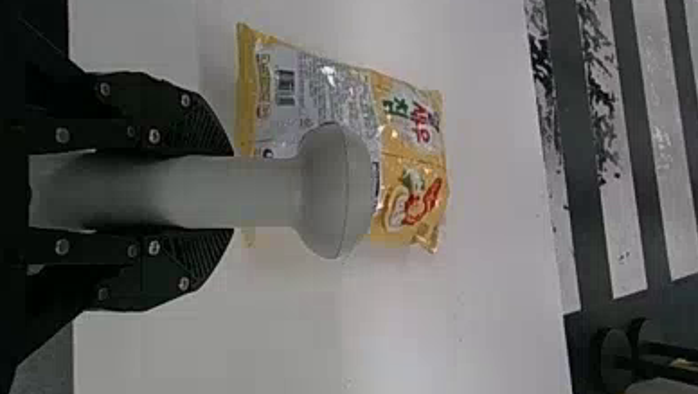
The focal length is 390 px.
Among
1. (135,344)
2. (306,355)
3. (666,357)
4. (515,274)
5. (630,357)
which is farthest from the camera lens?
(666,357)

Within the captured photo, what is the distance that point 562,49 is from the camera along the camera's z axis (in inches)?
81.56

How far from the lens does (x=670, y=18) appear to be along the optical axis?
2907mm

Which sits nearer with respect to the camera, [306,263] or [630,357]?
[306,263]

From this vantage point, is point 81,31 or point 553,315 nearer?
point 81,31

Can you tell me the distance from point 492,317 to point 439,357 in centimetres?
9.9

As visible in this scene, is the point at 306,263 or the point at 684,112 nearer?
the point at 306,263

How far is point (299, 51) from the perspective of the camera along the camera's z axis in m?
0.341

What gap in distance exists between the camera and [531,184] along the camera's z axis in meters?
0.576

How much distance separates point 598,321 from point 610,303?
160 millimetres

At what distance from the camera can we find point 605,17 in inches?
93.16

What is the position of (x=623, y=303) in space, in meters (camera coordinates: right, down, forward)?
(1.518, 0.588, 2.132)

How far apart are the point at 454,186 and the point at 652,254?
2.577 m

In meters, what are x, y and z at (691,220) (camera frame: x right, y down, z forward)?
(2.444, 0.167, 2.727)

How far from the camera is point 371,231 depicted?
1.214 ft

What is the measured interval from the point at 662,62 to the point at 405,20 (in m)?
3.261

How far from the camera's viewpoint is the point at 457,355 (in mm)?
467

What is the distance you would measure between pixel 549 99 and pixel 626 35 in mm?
1132

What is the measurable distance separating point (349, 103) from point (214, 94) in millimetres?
121

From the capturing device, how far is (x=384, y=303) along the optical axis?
42.1 centimetres

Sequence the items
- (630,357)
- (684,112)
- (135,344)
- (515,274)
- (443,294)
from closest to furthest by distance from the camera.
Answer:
(135,344), (443,294), (515,274), (630,357), (684,112)

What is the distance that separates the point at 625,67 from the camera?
8.006 ft

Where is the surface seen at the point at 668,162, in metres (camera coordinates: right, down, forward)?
(2.197, -0.236, 2.624)
